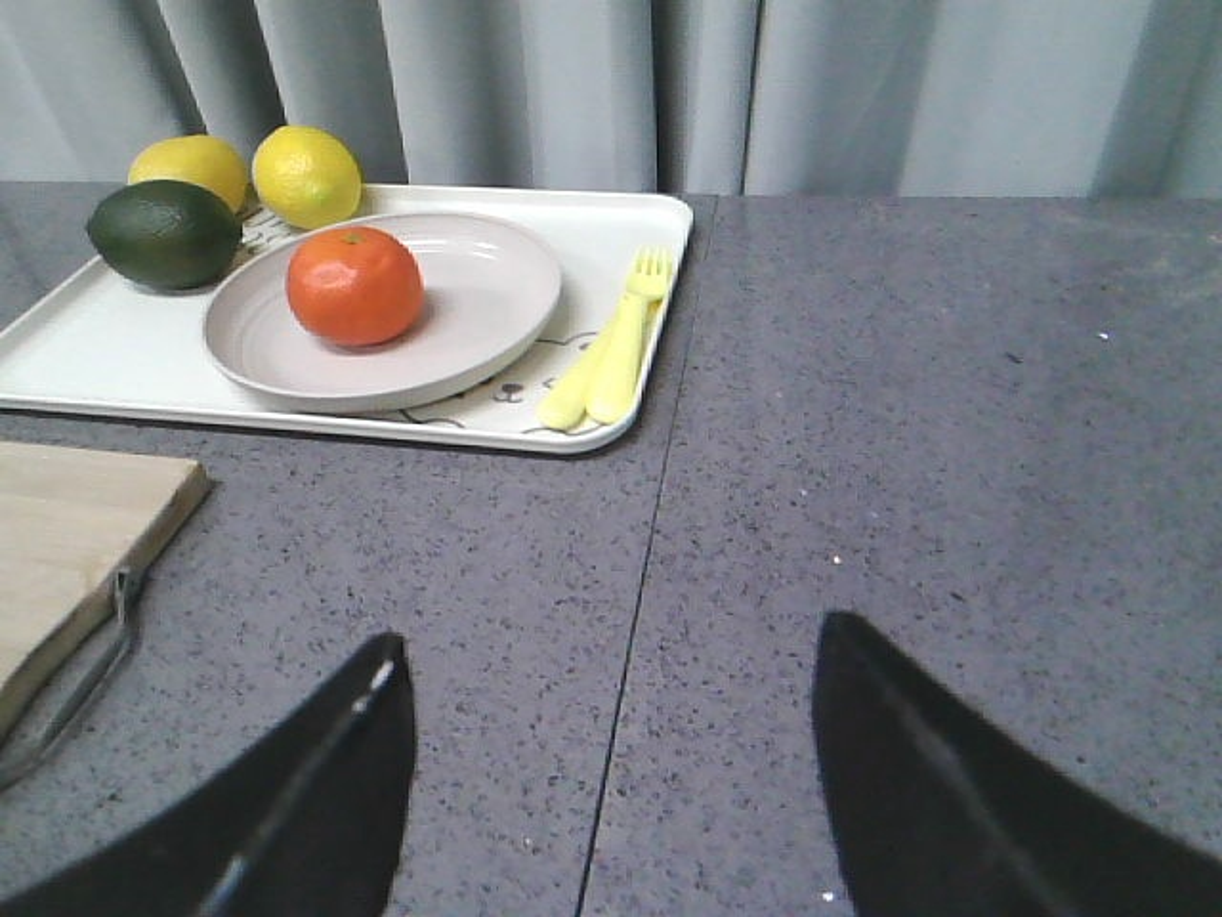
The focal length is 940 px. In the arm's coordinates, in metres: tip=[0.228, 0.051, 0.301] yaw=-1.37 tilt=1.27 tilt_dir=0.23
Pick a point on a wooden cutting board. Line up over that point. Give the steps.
Wooden cutting board: pixel (86, 514)
Where the gripper would land: below the image
Offset right in the image ≈ -0.249 m
Offset up in the image ≈ 0.233 m
Image right, in the arm's axes = (cos(yaw), sin(yaw)) = (cos(-1.37), sin(-1.37)) = (0.199, -0.980)
Image up, in the arm's axes = (-sin(yaw), cos(yaw)) = (0.980, 0.199)
Move = offset right × image right + offset up × image up = -0.249 × (0.199, -0.980) + 0.233 × (0.980, 0.199) = (0.179, 0.290) m
New position = tip + move = (0.228, 0.051) + (0.179, 0.290) = (0.407, 0.341) m
Distance to move = √(0.179² + 0.290²) = 0.341 m
Lined up before the move (within 0.02 m)? 0.341 ≥ 0.02, so no
